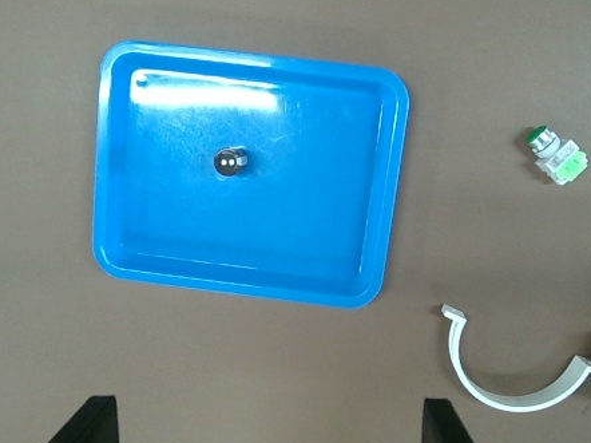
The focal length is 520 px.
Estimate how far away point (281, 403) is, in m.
0.647
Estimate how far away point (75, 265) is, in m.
0.627
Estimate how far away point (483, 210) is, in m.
0.592
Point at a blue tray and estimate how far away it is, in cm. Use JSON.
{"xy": [293, 226], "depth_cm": 60.5}
